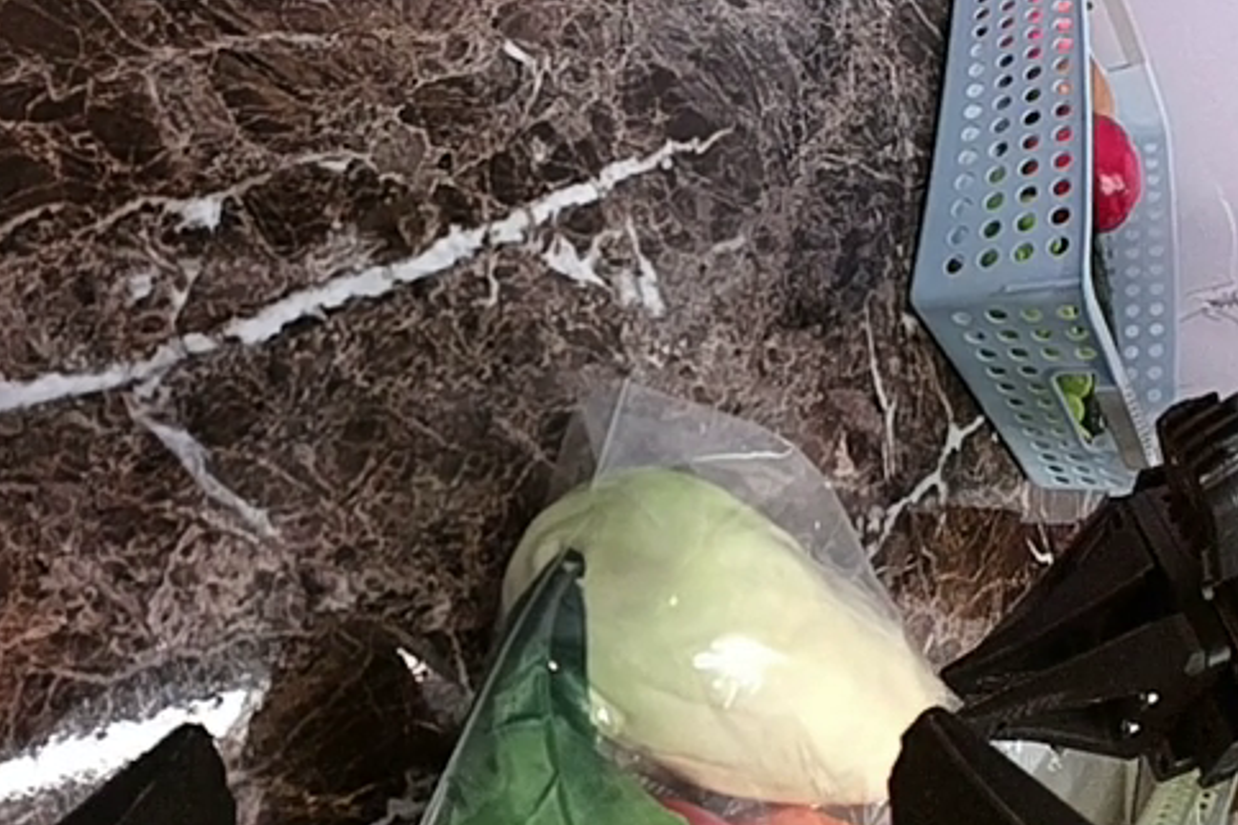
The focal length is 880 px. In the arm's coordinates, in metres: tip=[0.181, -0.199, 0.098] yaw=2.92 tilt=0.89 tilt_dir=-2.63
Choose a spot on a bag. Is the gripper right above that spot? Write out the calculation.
Bag: pixel (701, 700)
Spot straight below the gripper: (255, 635)
Gap right in the picture ~ 0.063 m
Gap up in the picture ~ -0.012 m
Picture right, in the arm's axes = (cos(yaw), sin(yaw)) = (cos(2.92), sin(2.92)) = (-0.976, 0.220)
Picture up, in the arm's axes = (-sin(yaw), cos(yaw)) = (-0.220, -0.976)
Move = gap right * picture right + gap up * picture up = 0.063 * (-0.976, 0.220) + (-0.012) * (-0.220, -0.976) = (-0.059, 0.026) m
Target = tip + move = (0.181, -0.199) + (-0.059, 0.026) = (0.122, -0.173) m
Distance to move = sqrt((-0.059)**2 + 0.026**2) = 0.064 m
Lined up (within 0.02 m)? 0.064 >= 0.02, so no
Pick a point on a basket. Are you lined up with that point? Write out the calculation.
Basket: pixel (1003, 293)
Spot straight below the gripper: (255, 635)
Gap right in the picture ~ 0.268 m
Gap up in the picture ~ 0.085 m
Picture right, in the arm's axes = (cos(yaw), sin(yaw)) = (cos(2.92), sin(2.92)) = (-0.976, 0.220)
Picture up, in the arm's axes = (-sin(yaw), cos(yaw)) = (-0.220, -0.976)
Move = gap right * picture right + gap up * picture up = 0.268 * (-0.976, 0.220) + 0.085 * (-0.220, -0.976) = (-0.280, -0.024) m
Target = tip + move = (0.181, -0.199) + (-0.280, -0.024) = (-0.099, -0.223) m
Distance to move = sqrt((-0.280)**2 + (-0.024)**2) = 0.281 m
Lined up (within 0.02 m)? 0.281 >= 0.02, so no
